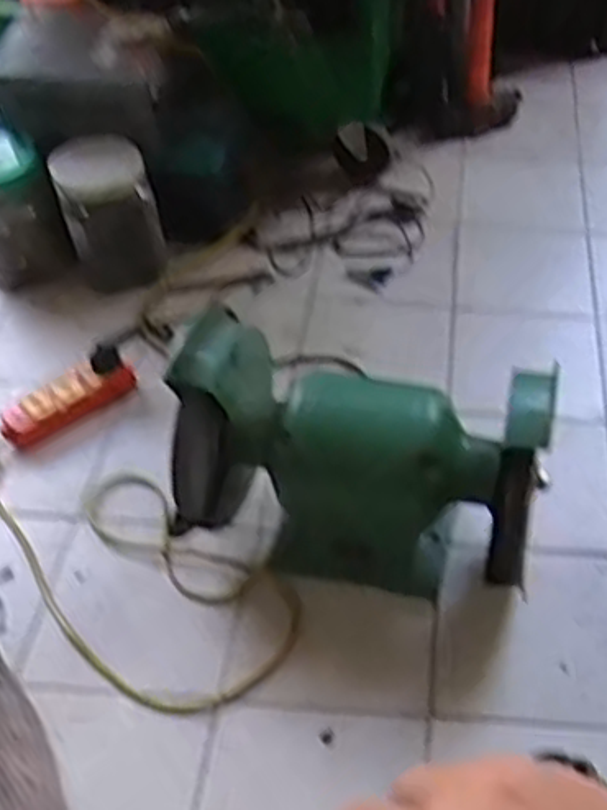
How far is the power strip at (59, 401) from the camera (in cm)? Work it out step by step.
Opposite edges: (1, 435), (128, 366)
Physical span ≈ 17.1 cm
Span in pixels = √((128 - 1)² + (435 - 366)²) = 145 px
Focal length ≈ 940 px
Depth = focal length · physical span / span in pixels = 940 · 17.1 / 145 = 110.9 cm
